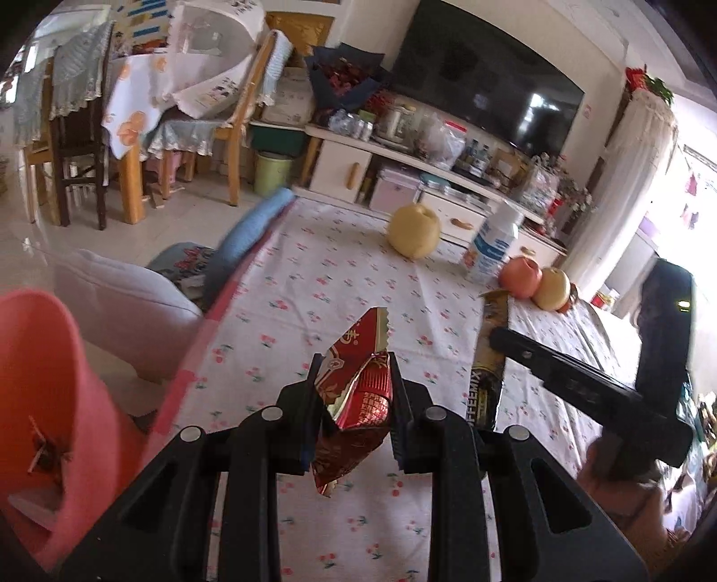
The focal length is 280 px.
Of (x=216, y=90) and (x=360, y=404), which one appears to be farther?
(x=216, y=90)

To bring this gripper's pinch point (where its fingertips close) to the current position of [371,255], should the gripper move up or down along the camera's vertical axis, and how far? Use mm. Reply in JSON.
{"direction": "up", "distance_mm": 85}

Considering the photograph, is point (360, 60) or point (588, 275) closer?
point (360, 60)

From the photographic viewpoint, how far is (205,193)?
1.295 metres

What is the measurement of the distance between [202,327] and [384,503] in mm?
200

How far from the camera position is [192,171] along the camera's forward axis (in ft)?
4.386

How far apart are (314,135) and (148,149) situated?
2.702 ft

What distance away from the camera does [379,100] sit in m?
1.194

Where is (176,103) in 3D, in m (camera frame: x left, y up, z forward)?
(0.705, 0.748, 0.719)

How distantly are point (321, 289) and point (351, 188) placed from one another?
1.152 metres

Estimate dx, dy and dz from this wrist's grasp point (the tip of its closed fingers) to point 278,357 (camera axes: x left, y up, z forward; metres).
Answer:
(0.060, -0.018, 0.080)

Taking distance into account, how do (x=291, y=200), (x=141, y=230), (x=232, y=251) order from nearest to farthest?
(x=232, y=251) < (x=291, y=200) < (x=141, y=230)

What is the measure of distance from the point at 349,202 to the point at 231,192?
61.2cm

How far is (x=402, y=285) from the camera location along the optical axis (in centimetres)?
34.1

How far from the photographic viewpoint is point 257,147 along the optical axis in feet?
4.107

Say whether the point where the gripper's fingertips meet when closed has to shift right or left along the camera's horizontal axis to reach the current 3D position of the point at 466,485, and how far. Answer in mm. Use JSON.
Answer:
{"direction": "right", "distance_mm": 26}

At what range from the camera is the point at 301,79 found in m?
1.090

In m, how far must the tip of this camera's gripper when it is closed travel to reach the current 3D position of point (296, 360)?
0.098

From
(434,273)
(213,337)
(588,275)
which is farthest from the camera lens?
(588,275)

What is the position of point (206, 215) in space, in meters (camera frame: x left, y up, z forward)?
(0.705, 0.366, 1.138)

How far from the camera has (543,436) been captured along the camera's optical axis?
8.34 inches

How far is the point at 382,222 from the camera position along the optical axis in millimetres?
468

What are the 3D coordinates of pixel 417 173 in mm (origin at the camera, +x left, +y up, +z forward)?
(-328, 619, 1315)

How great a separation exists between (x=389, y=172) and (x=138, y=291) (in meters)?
1.245

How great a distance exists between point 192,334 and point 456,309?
0.301m

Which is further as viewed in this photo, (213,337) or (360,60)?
(360,60)

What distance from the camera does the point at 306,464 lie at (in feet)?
0.211
